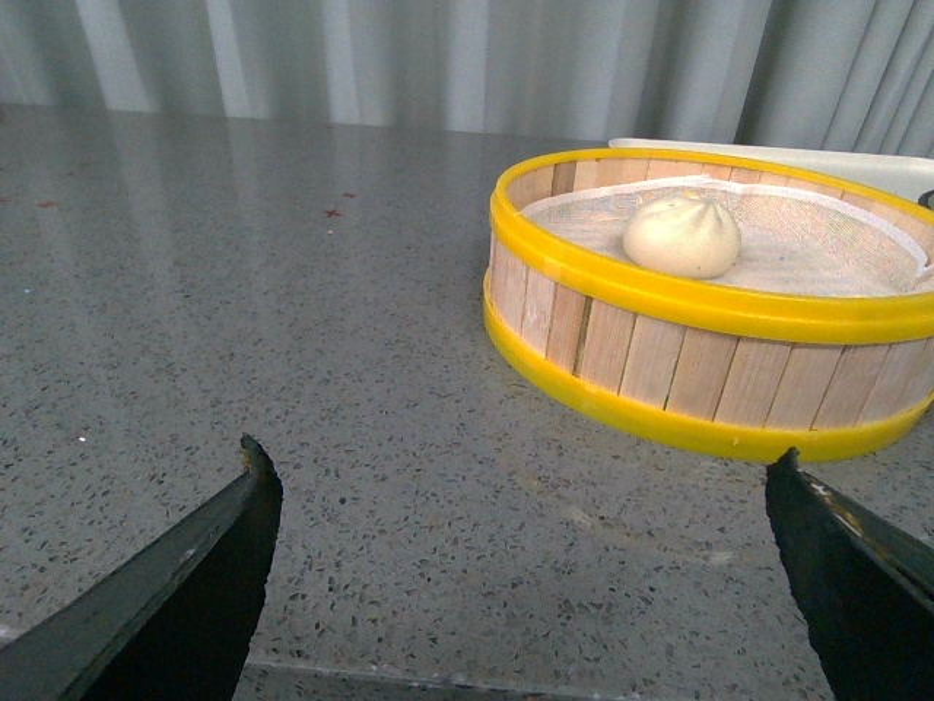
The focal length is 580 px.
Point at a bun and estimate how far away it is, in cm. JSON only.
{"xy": [682, 234], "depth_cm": 28.8}
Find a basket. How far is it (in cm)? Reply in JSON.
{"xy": [701, 365], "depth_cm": 20.7}
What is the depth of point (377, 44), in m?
0.69
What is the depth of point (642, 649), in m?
0.16
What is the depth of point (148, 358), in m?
0.26
